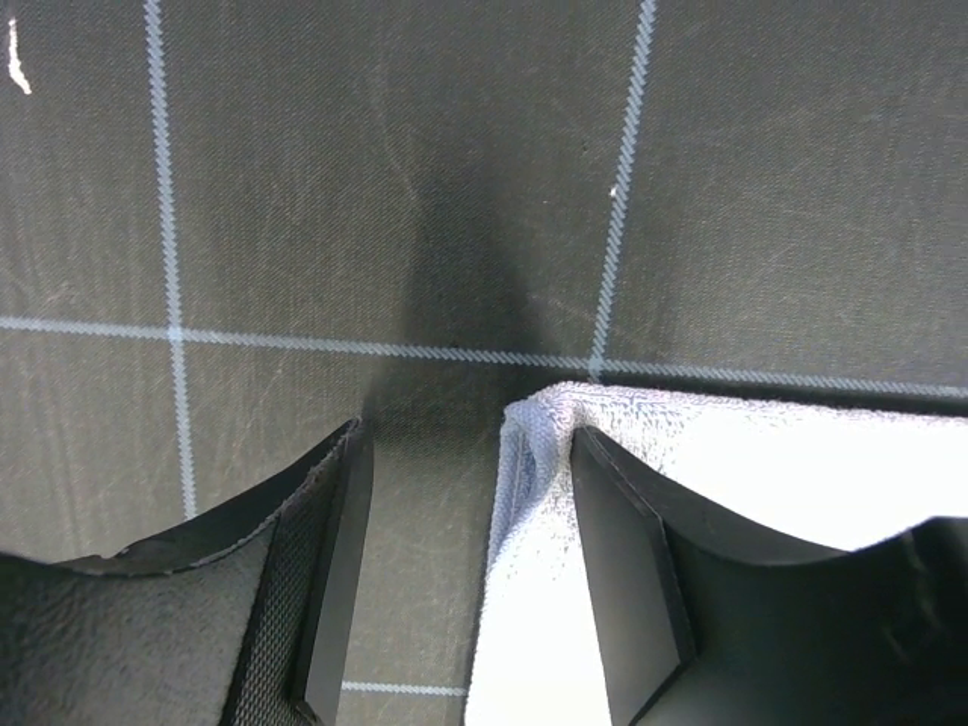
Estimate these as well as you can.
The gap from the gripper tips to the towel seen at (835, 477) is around 97 millimetres.
